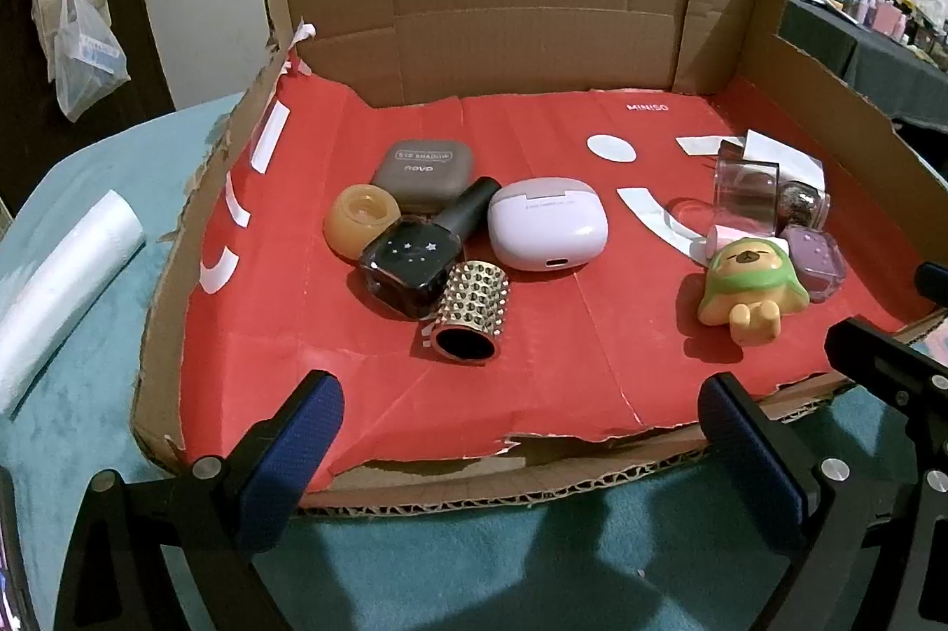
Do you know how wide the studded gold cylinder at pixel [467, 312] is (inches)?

1.0

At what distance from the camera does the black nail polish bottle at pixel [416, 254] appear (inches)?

6.6

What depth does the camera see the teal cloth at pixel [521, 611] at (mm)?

99

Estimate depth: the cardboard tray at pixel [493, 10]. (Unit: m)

0.257

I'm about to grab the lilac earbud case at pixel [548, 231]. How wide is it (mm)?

51

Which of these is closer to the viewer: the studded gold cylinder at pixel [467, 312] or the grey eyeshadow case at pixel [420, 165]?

studded gold cylinder

